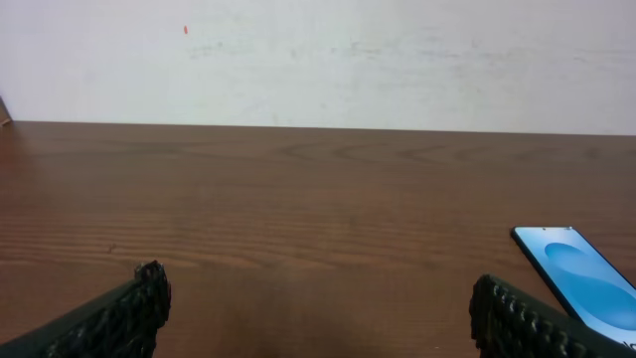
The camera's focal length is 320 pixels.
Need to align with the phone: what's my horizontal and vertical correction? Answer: 0.251 meters to the right / 0.149 meters down.
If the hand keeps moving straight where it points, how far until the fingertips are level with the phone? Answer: Approx. 0.146 meters.
